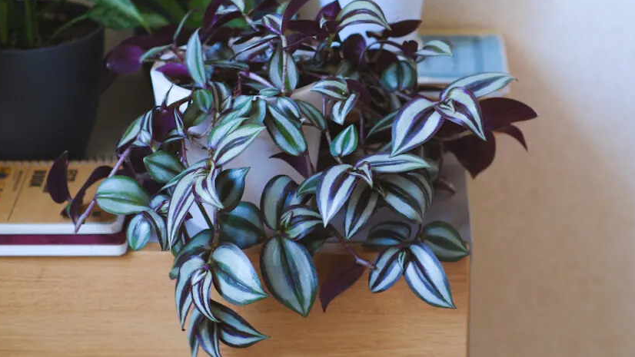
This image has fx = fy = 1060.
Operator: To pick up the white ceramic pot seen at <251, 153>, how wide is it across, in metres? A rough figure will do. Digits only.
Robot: 0.12
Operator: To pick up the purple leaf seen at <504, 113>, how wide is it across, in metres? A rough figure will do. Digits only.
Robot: 0.02
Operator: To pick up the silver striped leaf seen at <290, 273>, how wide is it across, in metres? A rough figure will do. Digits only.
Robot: 0.03
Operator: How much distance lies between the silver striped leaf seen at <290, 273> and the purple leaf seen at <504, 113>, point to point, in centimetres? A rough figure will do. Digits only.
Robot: 19
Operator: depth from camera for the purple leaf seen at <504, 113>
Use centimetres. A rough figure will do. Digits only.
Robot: 75
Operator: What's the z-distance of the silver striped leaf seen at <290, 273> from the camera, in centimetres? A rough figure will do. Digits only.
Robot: 67
